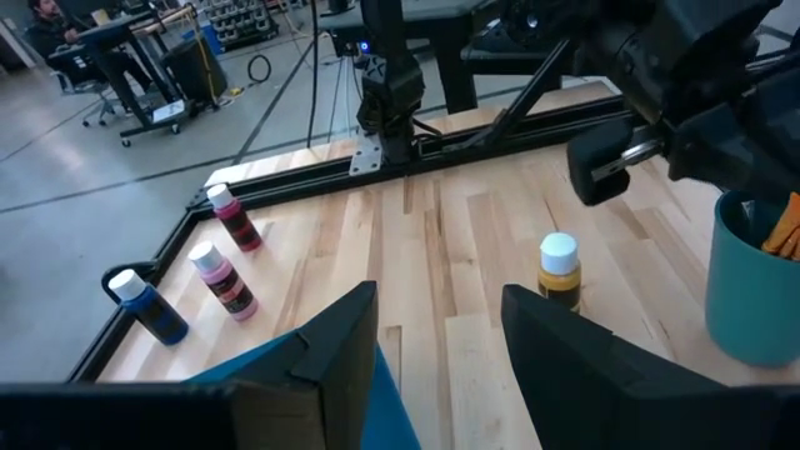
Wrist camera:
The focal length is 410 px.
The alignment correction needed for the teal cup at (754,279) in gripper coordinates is 21 centimeters right and 6 centimeters down.
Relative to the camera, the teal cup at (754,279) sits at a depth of 25 centimeters.
